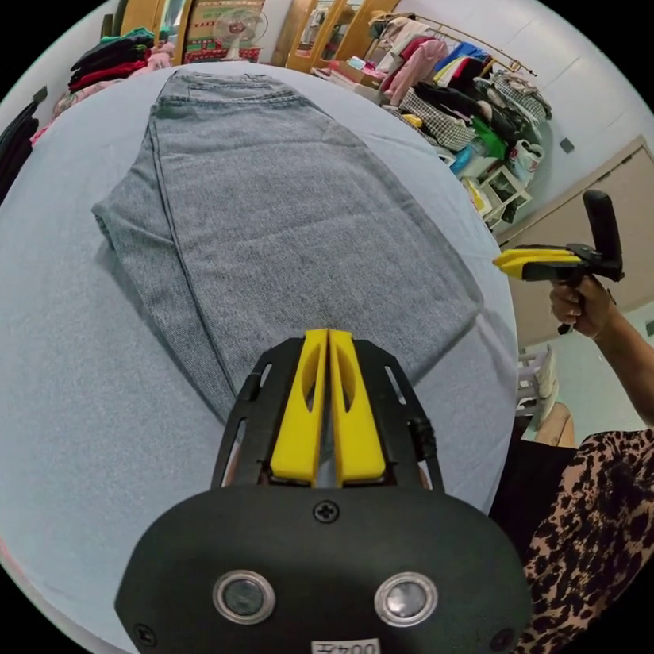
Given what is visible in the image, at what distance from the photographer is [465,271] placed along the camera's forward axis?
0.238 m

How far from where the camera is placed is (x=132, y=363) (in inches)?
4.59

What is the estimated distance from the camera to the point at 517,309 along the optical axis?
1445 millimetres

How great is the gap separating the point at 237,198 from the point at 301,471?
0.201 metres

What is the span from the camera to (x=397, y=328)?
0.603ft

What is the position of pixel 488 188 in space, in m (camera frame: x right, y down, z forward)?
(1.132, -0.989, 1.167)

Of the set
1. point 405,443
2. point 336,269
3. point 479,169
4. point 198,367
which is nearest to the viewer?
point 405,443

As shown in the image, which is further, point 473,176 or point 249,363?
point 473,176

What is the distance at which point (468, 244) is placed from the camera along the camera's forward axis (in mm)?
301

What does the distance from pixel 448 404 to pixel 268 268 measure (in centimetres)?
20.4

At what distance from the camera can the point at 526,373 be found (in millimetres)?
951

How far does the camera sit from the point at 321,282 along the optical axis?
0.173 m

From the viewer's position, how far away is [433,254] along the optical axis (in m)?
0.236

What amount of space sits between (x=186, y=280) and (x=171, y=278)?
0.039ft

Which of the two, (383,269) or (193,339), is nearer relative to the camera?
(193,339)

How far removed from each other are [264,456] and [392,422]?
4.5cm

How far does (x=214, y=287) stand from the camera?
136 millimetres

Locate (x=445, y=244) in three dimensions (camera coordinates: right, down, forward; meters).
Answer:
(0.141, -0.100, 0.238)

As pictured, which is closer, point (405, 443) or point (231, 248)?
point (405, 443)

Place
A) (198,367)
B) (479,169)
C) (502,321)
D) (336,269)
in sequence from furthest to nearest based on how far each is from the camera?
(479,169)
(502,321)
(336,269)
(198,367)

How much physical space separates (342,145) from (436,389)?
0.316 metres

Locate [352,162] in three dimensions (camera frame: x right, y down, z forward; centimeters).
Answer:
(3.1, -20.9, 24.1)

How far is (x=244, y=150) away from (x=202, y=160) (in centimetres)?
4.8
